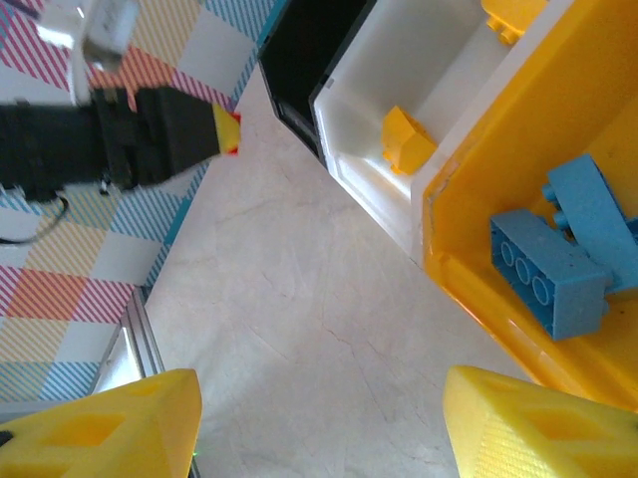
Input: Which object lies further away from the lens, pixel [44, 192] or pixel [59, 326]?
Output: pixel [59, 326]
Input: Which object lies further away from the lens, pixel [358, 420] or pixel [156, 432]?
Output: pixel [358, 420]
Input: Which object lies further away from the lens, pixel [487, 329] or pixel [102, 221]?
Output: pixel [102, 221]
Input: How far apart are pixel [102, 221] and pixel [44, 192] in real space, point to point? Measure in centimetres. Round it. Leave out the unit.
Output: 38
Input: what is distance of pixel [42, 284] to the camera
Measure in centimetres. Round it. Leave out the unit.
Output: 58
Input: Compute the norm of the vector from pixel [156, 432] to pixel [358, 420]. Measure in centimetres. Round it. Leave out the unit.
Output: 24
